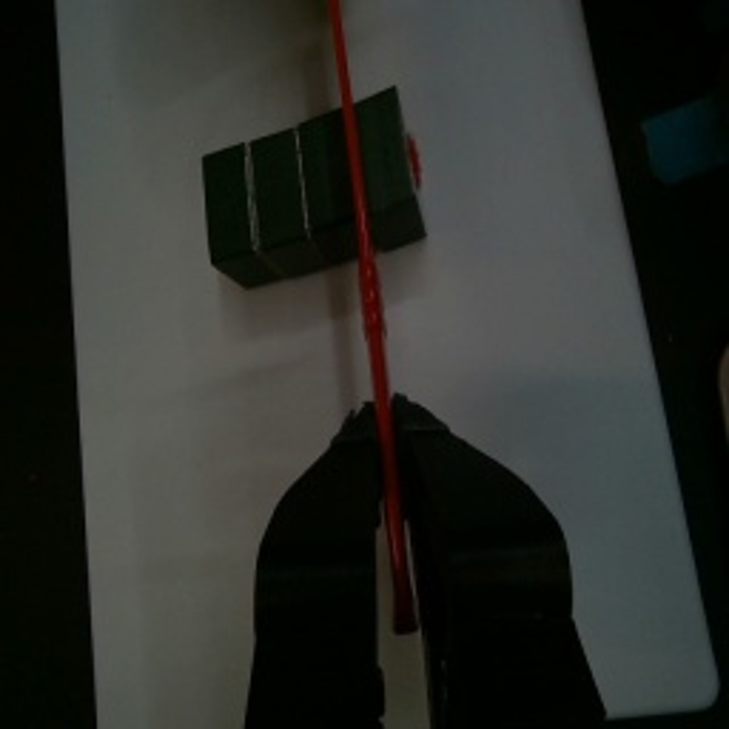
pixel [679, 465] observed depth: 176 mm.
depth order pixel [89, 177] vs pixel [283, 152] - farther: Pixel [89, 177].
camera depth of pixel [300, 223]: 174 mm.
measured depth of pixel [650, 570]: 173 mm.
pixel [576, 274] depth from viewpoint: 189 mm.
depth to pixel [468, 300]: 197 mm.
